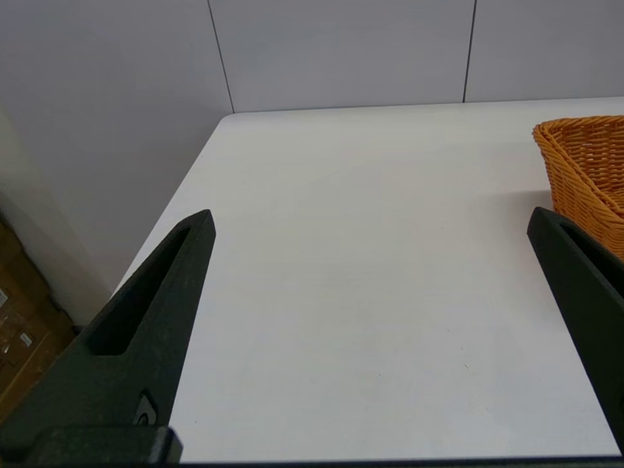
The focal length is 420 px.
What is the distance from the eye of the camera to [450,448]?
0.900 feet

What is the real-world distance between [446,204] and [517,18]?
33.7cm

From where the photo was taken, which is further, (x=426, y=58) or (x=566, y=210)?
(x=426, y=58)

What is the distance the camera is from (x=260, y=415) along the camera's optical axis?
0.308 meters

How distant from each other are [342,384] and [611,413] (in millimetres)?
254

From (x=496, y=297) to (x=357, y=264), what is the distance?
0.441ft

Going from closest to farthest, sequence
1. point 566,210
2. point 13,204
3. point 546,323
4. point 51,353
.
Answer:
1. point 546,323
2. point 566,210
3. point 13,204
4. point 51,353

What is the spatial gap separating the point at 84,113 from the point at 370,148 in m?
0.502

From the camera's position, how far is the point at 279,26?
2.078 feet

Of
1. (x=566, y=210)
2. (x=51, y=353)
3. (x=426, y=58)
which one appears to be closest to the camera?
(x=566, y=210)

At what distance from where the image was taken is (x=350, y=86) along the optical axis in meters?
0.681

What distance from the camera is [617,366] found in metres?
0.080

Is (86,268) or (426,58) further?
(86,268)

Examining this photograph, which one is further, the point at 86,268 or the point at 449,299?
the point at 86,268

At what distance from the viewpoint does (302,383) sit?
324mm

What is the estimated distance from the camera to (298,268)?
0.422 metres

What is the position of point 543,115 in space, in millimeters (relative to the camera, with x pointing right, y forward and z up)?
(364, 629, 187)

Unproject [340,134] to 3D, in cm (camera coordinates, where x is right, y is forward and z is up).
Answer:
(4.4, 63.1, 15.0)

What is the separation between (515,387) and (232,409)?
0.700ft

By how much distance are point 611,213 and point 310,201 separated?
30.9 cm

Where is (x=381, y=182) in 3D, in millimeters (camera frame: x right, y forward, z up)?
(88, 524, 64)

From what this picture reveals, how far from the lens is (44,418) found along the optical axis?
0.220ft

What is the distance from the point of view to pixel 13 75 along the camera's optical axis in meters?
0.715
